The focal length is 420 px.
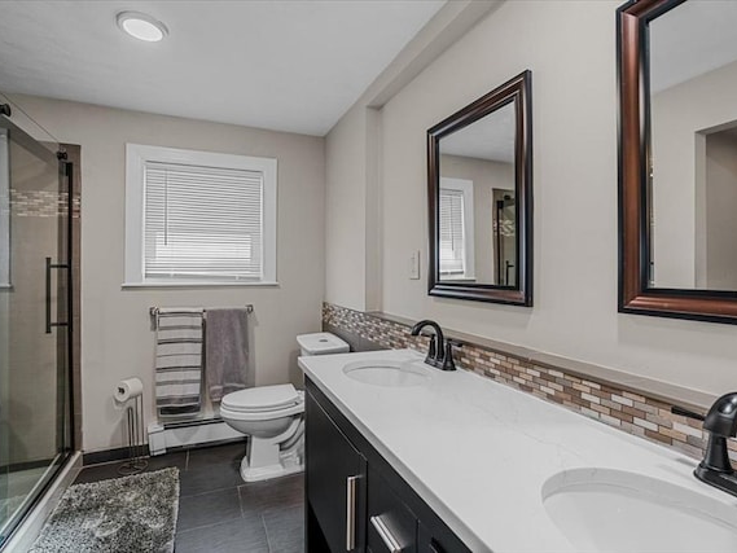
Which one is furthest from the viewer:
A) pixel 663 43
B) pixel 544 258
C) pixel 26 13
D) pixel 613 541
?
pixel 26 13

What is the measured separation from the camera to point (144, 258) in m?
2.80

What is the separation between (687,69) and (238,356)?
9.09 feet

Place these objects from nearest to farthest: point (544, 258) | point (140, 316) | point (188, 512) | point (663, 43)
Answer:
point (663, 43), point (544, 258), point (188, 512), point (140, 316)

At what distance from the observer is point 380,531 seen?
3.07ft

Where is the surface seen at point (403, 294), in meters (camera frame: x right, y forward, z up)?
(0.18, 2.16, -0.09)

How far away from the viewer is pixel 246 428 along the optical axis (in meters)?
2.43

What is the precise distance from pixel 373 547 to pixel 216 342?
216 centimetres

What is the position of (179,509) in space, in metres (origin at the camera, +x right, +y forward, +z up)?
(-0.96, 2.15, -1.18)

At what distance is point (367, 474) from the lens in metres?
1.03

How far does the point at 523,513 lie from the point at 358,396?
668 mm

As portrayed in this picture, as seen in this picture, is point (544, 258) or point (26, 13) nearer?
point (544, 258)

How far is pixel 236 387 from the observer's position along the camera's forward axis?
114 inches

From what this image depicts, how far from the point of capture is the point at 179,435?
2.80 m

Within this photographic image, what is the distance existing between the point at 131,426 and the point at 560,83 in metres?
3.01

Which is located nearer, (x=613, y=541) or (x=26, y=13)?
(x=613, y=541)

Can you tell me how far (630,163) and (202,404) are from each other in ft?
9.47

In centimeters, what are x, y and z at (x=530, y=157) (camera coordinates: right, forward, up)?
(52, 132, 38)

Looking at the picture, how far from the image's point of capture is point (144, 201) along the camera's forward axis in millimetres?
2781

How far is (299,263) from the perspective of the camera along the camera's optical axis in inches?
126

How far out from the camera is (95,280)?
268 cm

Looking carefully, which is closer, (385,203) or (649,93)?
(649,93)

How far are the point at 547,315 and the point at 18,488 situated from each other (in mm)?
2564
